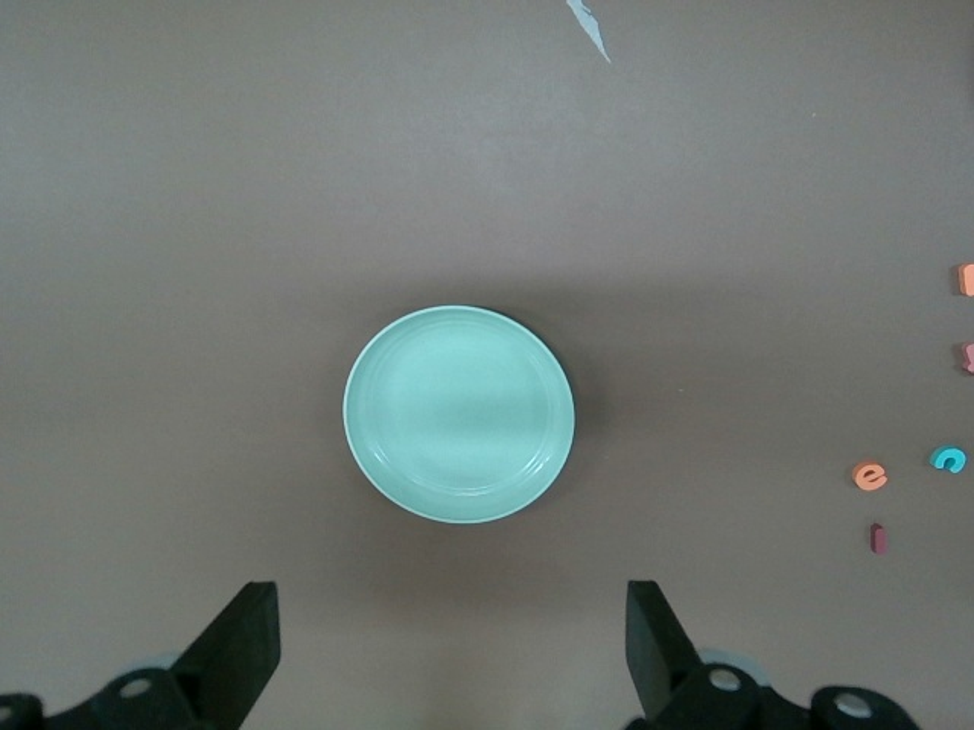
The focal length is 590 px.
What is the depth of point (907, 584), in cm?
54.8
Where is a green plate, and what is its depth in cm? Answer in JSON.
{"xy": [458, 399], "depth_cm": 51.6}
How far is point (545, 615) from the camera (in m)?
0.579
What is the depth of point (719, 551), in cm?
54.9
